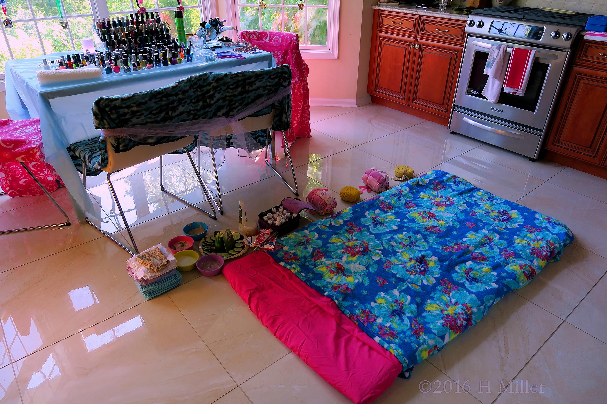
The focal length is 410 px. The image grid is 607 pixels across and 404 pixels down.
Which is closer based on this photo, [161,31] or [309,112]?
[161,31]

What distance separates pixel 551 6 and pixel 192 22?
306cm

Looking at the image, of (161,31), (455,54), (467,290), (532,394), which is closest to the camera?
(532,394)

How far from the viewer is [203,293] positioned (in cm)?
193

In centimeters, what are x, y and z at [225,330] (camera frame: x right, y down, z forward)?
(-34, 55, 174)

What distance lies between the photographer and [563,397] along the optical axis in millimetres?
1502

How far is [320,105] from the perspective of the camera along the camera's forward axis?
13.9ft

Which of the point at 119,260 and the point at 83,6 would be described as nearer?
the point at 119,260

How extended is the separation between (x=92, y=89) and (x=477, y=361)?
2.28 metres

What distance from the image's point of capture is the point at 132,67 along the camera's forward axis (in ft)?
8.11

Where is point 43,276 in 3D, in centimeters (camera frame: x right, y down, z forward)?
(-129, 37, 201)

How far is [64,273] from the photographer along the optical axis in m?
2.03

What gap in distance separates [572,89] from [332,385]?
104 inches

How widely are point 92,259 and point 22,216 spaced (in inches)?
27.6

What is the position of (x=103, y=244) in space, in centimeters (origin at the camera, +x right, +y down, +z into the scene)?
(-110, 23, 223)

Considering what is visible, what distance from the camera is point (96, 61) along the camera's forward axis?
2.43 meters

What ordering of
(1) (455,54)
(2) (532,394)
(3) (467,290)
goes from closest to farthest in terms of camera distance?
(2) (532,394)
(3) (467,290)
(1) (455,54)

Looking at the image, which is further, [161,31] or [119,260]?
[161,31]

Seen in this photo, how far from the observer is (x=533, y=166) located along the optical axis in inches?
122

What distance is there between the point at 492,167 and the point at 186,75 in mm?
2282

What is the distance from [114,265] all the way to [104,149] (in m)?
0.60

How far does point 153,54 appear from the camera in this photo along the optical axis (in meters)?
2.55

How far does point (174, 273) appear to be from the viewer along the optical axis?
6.42 ft
